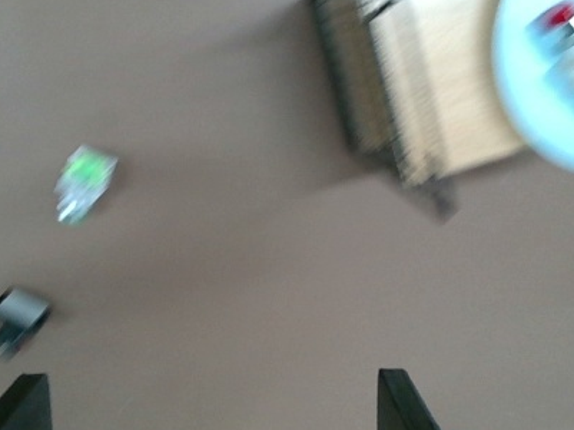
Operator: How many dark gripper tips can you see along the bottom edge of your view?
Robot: Two.
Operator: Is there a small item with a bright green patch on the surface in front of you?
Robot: Yes, there is.
Operator: Do you need to move left to be aligned with the spot at pixel (566, 19)?
Robot: nope
Operator: Determine the lateral and vertical displacement of the end effector required to align it with the spot at pixel (434, 69) in the end effector's frame. Use centimeters. Roughly is fine.
Robot: 13 cm right and 11 cm up
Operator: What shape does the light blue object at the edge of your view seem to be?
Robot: Round.
Operator: Would the hand remain short of the spot at pixel (434, 69) following a 10 cm forward move along its axis?
Robot: yep
